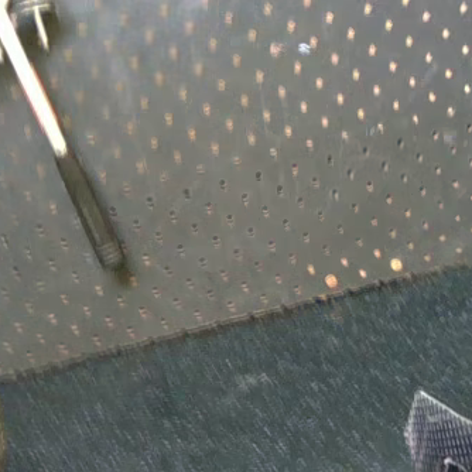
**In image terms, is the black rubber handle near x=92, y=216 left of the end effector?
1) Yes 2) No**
1)

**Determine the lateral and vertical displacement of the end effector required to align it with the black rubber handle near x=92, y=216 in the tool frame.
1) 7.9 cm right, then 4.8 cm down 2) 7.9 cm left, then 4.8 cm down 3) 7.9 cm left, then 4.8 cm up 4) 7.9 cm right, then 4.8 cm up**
2)

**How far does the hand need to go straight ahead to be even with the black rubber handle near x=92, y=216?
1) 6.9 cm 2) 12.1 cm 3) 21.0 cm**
3)

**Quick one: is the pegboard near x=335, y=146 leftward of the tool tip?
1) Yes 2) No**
2)

